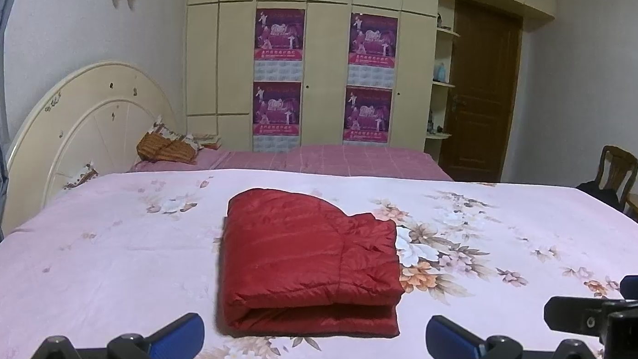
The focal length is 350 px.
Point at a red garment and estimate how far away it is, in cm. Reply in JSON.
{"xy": [308, 269], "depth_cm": 39.7}
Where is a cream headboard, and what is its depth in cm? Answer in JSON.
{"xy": [96, 114], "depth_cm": 125.0}
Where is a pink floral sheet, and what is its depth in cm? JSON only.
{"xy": [122, 254], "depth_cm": 52.1}
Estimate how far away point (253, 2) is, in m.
2.080
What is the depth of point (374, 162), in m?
1.934
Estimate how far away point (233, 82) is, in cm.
237.8
